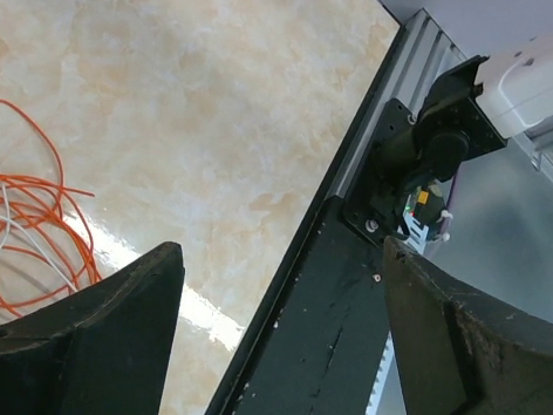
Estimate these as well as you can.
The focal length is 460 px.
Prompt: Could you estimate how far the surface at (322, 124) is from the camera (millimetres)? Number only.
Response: 490

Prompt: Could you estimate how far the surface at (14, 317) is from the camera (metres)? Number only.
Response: 0.284

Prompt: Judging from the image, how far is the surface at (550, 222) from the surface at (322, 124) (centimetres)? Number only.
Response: 44.6

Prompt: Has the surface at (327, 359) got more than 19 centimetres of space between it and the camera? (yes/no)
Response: Yes.

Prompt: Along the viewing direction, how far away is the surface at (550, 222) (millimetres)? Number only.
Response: 704

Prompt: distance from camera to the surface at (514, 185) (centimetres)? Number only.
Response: 67.7

